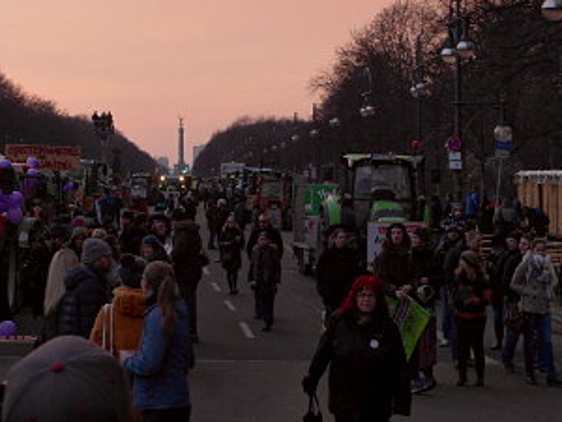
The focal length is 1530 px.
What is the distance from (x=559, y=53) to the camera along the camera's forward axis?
40.8m

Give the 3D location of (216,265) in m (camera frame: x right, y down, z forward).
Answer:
(-2.09, 1.75, 49.62)

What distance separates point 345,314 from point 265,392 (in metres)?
6.78

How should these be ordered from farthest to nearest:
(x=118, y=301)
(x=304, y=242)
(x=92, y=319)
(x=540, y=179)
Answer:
(x=540, y=179), (x=304, y=242), (x=92, y=319), (x=118, y=301)

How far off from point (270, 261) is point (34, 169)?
2469 cm

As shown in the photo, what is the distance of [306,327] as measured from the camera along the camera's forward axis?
88.3 ft

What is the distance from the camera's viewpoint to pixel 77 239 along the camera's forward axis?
21232 mm

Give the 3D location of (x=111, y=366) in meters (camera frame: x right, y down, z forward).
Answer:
(-0.28, 0.26, 2.54)

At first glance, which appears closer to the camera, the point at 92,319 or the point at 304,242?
the point at 92,319

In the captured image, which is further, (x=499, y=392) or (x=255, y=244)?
(x=255, y=244)

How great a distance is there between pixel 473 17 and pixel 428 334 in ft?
76.9

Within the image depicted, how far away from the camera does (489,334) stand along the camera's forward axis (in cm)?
2591

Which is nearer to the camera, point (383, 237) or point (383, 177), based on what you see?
point (383, 237)

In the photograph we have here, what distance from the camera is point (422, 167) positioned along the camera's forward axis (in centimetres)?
4026

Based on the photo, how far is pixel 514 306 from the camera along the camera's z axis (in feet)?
66.8

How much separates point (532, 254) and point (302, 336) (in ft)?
20.8

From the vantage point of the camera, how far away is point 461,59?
36656 millimetres

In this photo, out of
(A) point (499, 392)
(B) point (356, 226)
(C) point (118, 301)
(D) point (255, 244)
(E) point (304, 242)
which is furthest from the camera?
(E) point (304, 242)

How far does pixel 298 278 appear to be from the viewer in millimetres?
42325

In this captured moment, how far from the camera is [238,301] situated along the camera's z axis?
109 ft

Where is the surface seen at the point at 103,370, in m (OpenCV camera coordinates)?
(-0.29, 0.26, 2.50)

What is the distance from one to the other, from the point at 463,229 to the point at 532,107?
57283 mm

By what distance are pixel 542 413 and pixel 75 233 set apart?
7.74m
